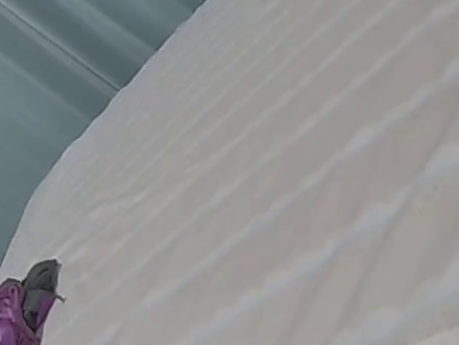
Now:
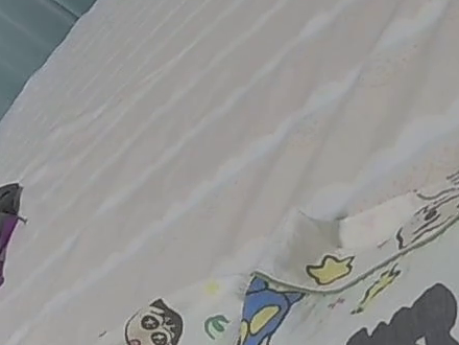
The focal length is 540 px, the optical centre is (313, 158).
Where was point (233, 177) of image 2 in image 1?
[281, 289]
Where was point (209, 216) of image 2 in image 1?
[257, 327]
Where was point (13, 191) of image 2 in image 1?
[50, 268]
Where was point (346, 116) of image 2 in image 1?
[395, 241]
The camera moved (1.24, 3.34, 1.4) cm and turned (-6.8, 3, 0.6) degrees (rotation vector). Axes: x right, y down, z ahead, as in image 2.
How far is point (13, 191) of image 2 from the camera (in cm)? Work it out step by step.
Same point in image 1: (50, 268)
Lens distortion: too large to triangulate
Depth: about 79.7 cm
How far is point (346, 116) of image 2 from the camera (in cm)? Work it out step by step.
Same point in image 1: (395, 241)
Lens distortion: small
Corrected for the turn = (395, 241) rotated by (6.8, -3, -0.6) degrees = (366, 175)
Disparity in y = 175 - 116 = 59 px
Pixels from centre = 175 - 158 = 17 px
Depth = (focal length * move down - pixels from centre * move ahead) / disparity = (540 * 3.34 - 17 * 1.4) / 59 = (1803.6 - 23.8) / 59 = 1779.8 / 59 = 30.2 cm
